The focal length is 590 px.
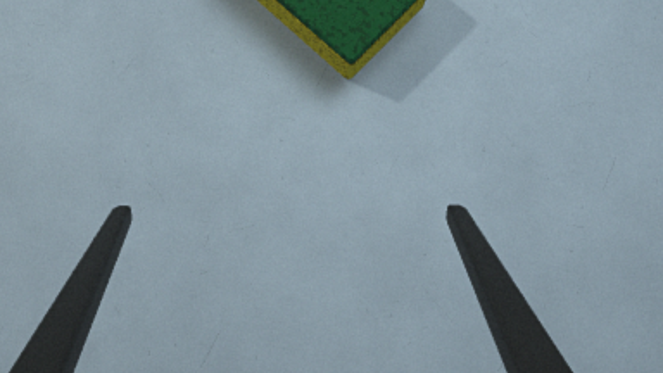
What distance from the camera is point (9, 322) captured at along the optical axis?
1.067 ft

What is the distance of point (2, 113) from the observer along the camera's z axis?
345 millimetres

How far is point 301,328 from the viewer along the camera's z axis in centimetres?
33.0

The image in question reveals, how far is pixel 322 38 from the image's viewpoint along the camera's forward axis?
328 millimetres

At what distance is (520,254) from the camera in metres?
0.341

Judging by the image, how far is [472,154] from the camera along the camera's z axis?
0.350 metres
